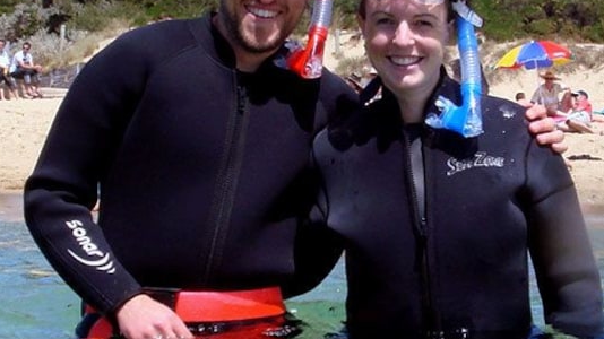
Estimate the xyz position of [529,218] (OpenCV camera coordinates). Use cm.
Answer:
(58, 12, 298)

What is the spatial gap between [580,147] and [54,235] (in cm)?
1011

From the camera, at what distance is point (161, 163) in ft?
10.1

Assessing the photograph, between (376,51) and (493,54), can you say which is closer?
(376,51)

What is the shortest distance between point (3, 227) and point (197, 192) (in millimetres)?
5550

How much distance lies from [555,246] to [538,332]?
1.04 feet

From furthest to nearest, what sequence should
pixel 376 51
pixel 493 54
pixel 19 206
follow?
pixel 493 54 > pixel 19 206 > pixel 376 51

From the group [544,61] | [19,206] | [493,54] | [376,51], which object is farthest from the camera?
[493,54]

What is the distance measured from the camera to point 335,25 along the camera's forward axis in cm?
1995

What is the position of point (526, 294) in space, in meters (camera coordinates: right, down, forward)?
(0.59, 0.33, 3.08)

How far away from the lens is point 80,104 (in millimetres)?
3012

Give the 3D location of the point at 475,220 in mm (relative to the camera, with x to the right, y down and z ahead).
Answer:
(438, 130, 2959)

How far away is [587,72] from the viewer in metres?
17.3

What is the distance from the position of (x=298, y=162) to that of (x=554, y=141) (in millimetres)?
677

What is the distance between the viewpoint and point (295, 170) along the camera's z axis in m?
3.15

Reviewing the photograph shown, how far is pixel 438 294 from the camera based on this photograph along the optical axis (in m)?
3.02

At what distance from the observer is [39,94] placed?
57.4 feet

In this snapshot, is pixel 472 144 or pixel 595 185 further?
pixel 595 185

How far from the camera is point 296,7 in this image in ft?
10.1

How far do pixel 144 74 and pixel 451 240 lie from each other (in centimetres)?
91

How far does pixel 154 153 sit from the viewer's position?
3088mm

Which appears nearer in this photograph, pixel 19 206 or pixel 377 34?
pixel 377 34

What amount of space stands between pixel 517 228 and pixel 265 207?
661 millimetres
